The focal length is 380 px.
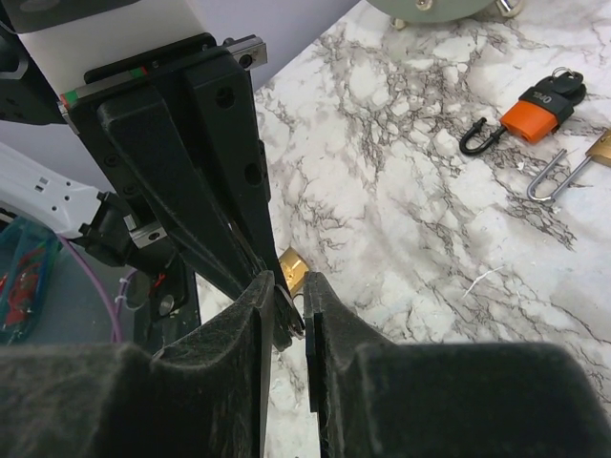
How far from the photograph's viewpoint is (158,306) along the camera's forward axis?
0.544m

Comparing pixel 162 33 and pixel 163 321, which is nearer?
pixel 162 33

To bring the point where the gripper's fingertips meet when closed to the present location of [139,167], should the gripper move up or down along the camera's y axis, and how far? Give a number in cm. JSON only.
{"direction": "up", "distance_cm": 4.1}

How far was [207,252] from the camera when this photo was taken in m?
0.156

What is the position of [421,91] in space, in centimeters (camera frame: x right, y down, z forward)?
(13.9, -17.1, 45.7)

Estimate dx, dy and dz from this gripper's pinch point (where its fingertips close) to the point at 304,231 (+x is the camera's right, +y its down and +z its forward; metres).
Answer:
(0.003, -0.018, 0.308)

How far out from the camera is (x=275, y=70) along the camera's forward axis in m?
0.719

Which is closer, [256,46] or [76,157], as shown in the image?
[256,46]

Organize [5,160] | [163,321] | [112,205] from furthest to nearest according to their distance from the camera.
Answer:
[163,321], [112,205], [5,160]

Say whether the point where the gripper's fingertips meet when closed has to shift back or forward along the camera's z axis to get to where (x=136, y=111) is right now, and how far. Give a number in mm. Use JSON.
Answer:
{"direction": "back", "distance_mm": 26}

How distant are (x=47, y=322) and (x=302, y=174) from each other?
60.4 centimetres

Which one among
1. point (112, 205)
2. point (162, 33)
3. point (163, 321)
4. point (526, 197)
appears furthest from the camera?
point (163, 321)

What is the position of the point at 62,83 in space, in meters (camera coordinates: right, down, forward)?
(-0.084, -0.050, 0.127)

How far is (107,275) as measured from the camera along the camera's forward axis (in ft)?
2.215

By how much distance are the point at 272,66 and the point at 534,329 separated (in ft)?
2.061

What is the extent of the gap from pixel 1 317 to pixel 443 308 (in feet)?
2.633

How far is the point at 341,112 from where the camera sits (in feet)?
1.727

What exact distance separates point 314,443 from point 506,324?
0.191 meters

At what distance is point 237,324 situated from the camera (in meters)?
0.090

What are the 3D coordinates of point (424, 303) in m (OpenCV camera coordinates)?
(0.104, 0.065, 0.333)

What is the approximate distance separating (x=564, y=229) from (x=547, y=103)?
4.57 inches

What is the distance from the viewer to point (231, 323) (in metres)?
0.091

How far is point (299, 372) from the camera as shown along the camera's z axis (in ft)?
1.216

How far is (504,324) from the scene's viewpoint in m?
0.289

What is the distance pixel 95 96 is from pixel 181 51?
3.6 cm

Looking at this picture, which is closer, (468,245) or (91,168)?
(468,245)

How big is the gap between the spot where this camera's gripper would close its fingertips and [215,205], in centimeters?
4.2
